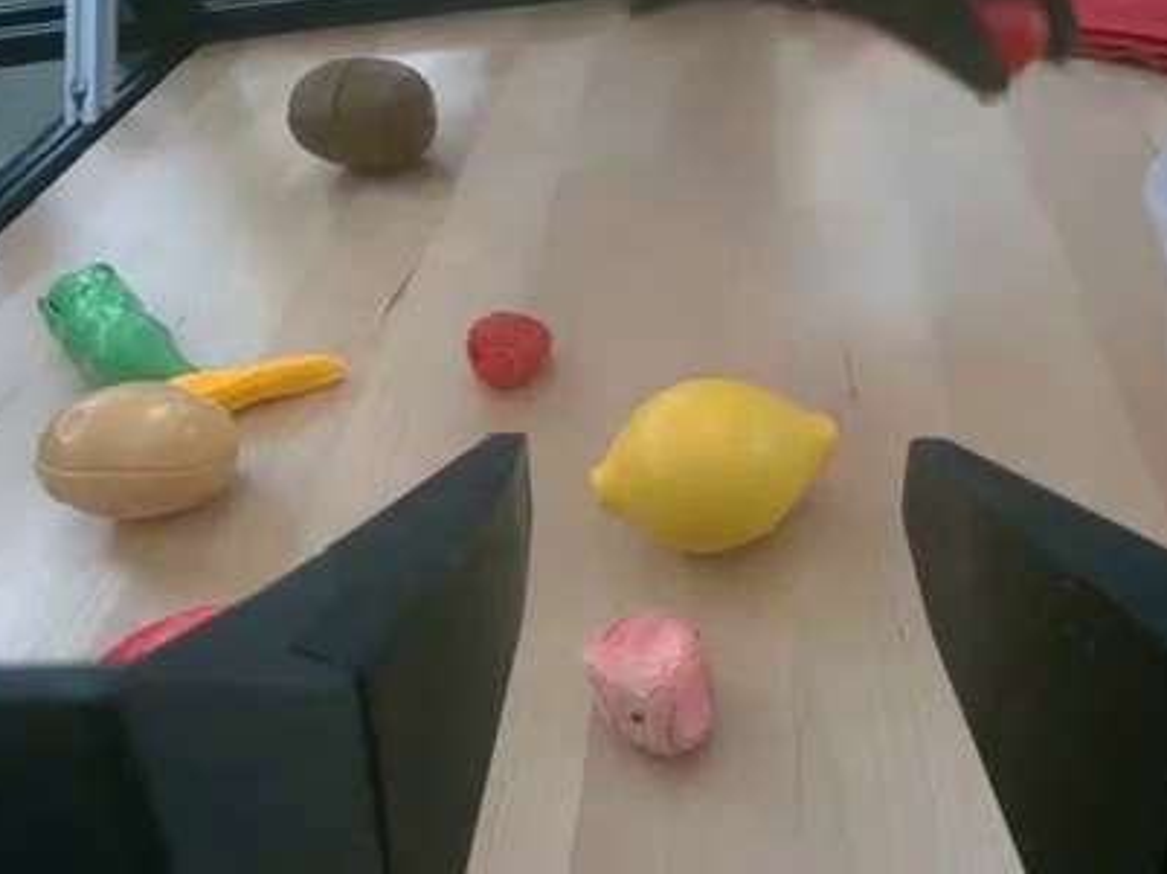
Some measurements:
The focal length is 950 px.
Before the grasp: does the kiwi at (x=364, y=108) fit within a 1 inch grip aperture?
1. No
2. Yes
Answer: 1.
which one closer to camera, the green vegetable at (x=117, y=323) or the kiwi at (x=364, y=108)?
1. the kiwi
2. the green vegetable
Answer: 2.
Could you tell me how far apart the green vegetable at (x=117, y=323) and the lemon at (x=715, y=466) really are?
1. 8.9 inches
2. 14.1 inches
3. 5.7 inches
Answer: 1.
